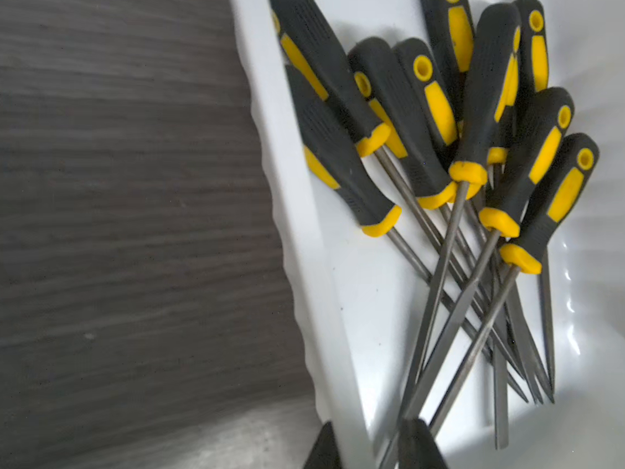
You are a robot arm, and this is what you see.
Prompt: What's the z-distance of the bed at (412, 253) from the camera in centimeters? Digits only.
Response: no bed in view

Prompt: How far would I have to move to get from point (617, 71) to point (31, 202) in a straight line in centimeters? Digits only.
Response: 20.3

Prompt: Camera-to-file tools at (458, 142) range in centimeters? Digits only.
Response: 13.2

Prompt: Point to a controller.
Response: no controller in view

